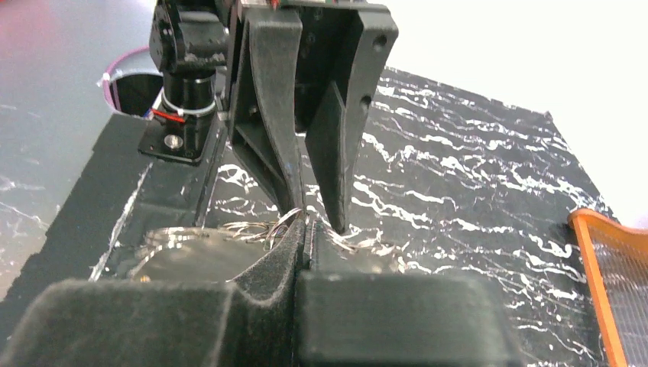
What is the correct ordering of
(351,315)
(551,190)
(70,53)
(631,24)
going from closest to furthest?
(351,315) < (70,53) < (551,190) < (631,24)

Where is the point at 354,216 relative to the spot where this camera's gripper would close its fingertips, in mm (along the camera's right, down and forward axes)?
(45, 20, 265)

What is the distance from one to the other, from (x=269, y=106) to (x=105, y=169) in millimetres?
280

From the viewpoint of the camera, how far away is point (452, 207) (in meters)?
0.482

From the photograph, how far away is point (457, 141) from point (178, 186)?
1.535 feet

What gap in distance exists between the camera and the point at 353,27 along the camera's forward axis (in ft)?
0.530

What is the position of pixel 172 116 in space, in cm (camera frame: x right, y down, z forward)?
(-18.7, -8.6, 40.4)

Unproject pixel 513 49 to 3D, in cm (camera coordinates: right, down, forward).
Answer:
(40.5, -29.6, 70.5)

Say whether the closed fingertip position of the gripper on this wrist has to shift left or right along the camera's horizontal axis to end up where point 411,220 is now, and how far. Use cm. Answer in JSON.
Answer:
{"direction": "right", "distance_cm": 12.3}

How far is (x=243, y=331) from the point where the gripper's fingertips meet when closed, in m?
0.106

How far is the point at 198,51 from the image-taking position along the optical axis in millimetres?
336

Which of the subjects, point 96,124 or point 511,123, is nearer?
point 96,124

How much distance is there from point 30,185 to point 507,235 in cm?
57.8

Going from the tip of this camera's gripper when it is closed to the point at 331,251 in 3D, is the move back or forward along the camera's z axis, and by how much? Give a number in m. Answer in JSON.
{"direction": "back", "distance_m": 0.046}

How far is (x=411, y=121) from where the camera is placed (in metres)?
0.590

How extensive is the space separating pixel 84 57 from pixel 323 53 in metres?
0.430

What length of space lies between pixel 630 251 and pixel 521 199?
188 millimetres

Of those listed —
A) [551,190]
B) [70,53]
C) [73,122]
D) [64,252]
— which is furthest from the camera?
[551,190]

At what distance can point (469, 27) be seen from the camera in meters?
0.671

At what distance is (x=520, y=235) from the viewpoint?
48.9cm

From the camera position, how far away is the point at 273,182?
0.200 meters

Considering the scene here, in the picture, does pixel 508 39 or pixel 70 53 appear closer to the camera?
pixel 70 53

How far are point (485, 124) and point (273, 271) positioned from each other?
0.689m

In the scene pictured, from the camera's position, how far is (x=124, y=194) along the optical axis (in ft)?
1.105

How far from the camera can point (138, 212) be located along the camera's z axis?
0.332 m

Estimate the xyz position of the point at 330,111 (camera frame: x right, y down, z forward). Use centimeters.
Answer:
(0.3, -4.3, 19.0)
